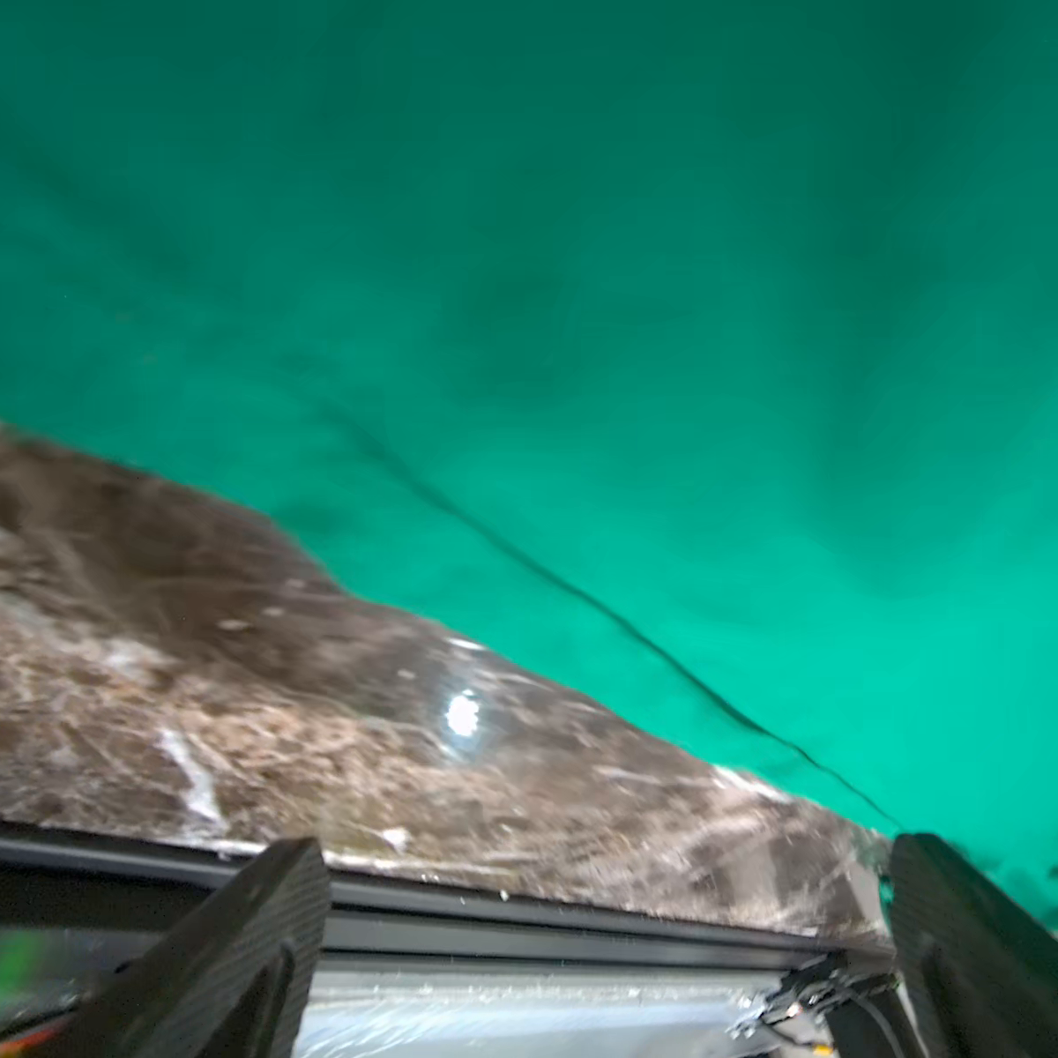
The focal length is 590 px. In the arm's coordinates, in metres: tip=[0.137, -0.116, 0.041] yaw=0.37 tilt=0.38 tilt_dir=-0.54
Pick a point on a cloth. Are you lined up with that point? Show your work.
Cloth: at (865, 368)
Going straight down, the gripper lands at: (565, 689)
Offset right in the picture ~ 0.047 m
Offset up in the picture ~ 0.059 m
Picture right, in the arm's axes = (cos(yaw), sin(yaw)) = (cos(0.37), sin(0.37)) = (0.932, 0.362)
Picture up, in the arm's axes = (-sin(yaw), cos(yaw)) = (-0.362, 0.932)
Move = offset right * picture right + offset up * picture up = 0.047 * (0.932, 0.362) + 0.059 * (-0.362, 0.932) = (0.022, 0.072) m
New position = tip + move = (0.137, -0.116) + (0.022, 0.072) = (0.159, -0.044) m
Distance to move = sqrt(0.022**2 + 0.072**2) = 0.075 m
Lined up (within 0.02 m)? 0.075 >= 0.02, so no
